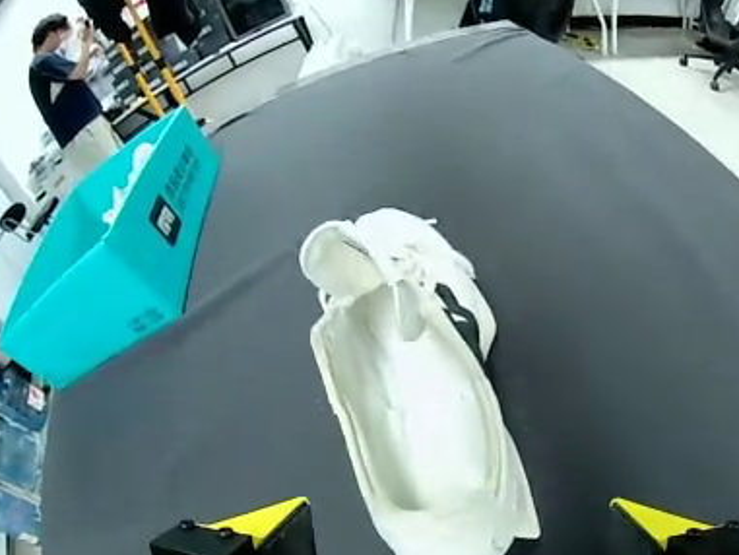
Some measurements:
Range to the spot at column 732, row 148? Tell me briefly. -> Roughly 133.3 cm.
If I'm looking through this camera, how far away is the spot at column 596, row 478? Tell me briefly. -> Estimated at 20.3 cm.
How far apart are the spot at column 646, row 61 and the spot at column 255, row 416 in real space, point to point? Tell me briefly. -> It comes to 312.2 cm.
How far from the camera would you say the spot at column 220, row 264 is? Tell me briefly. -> Roughly 48.5 cm from the viewpoint.
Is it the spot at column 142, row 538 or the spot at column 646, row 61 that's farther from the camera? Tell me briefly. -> The spot at column 646, row 61 sits farther back.
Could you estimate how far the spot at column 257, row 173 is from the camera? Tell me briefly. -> That's 60.9 cm.
